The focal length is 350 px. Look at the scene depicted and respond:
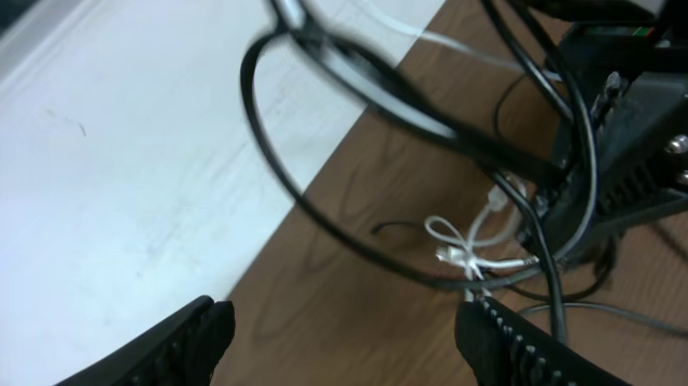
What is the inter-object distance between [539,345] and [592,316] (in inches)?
12.60

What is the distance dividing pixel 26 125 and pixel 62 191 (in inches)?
2.81

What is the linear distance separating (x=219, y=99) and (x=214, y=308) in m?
0.387

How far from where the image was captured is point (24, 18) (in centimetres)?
32.2

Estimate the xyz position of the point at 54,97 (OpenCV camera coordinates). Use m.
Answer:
(-0.274, -0.091, 0.329)

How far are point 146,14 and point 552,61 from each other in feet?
1.241

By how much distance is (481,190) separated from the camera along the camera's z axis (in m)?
0.428

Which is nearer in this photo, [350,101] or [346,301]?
[346,301]

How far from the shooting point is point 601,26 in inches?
5.76

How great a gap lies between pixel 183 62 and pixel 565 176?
0.396 meters

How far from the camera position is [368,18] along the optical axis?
550 mm

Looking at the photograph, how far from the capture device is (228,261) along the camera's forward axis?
0.527 m

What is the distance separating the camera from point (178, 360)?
0.078 metres

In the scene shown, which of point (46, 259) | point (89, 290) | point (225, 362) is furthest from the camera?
point (225, 362)

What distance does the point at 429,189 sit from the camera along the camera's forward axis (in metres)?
0.466

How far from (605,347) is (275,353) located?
1.180 feet

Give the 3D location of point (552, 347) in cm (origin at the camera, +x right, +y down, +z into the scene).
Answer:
(4.0, 3.0, 6.6)

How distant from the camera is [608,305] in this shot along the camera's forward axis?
312 mm

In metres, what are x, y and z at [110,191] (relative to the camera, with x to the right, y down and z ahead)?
(-0.260, -0.001, 0.387)

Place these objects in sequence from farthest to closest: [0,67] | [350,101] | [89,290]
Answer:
[350,101], [89,290], [0,67]

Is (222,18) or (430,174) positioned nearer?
(222,18)

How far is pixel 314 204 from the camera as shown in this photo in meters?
0.553

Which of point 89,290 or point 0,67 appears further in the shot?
point 89,290
